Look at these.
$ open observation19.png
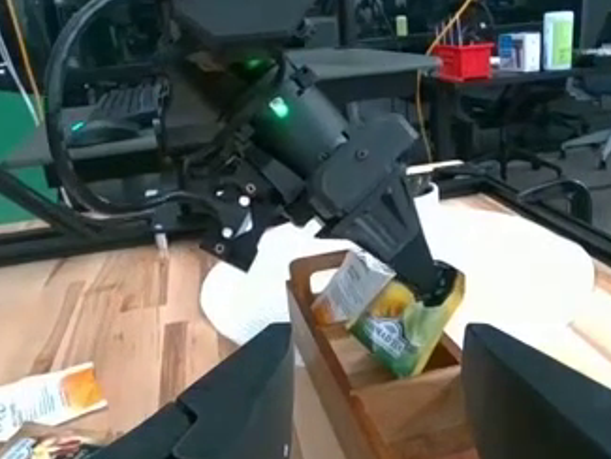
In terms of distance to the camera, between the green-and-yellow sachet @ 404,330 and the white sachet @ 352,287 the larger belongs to the white sachet.
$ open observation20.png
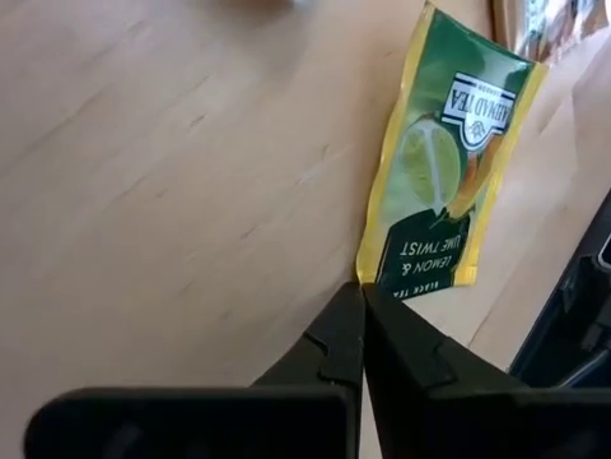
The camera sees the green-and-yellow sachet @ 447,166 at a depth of 4.5 inches.
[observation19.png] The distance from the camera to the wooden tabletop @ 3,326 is 22.4 inches.
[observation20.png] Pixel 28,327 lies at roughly 2.6 inches from the camera.
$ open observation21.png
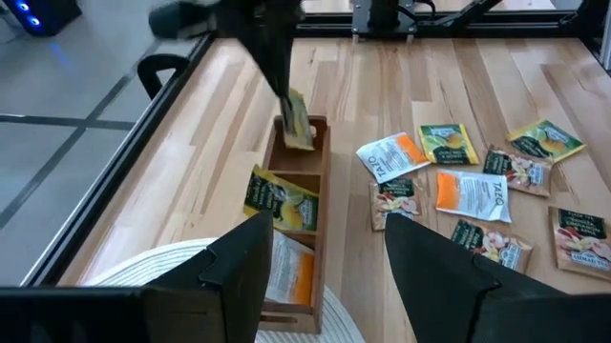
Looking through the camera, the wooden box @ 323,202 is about 13.5 inches away.
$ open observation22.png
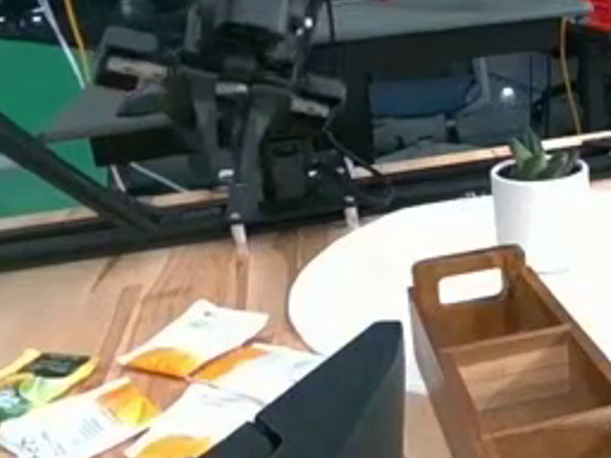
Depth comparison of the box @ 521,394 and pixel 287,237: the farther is pixel 287,237.
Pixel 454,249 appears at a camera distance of 25.3 inches.
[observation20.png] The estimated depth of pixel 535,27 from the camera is 5.1 inches.
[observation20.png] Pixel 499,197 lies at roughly 5.8 inches from the camera.
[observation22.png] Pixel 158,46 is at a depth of 23.0 inches.
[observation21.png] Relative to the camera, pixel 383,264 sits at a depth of 13.1 inches.
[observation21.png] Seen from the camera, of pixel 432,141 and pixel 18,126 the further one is pixel 18,126.
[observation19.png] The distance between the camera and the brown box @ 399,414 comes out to 13.3 inches.
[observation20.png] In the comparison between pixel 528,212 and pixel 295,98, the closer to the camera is pixel 295,98.
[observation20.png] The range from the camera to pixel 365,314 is 3.4 inches.
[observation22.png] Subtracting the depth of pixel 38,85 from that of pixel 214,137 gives -104.4 inches.
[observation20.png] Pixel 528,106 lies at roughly 5.2 inches from the camera.
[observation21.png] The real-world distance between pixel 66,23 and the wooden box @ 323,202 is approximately 141.6 inches.
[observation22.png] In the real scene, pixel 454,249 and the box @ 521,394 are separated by 10.1 inches, point to point.
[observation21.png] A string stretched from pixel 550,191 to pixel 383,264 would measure 9.1 inches.
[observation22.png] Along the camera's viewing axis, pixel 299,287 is 24.4 inches out.
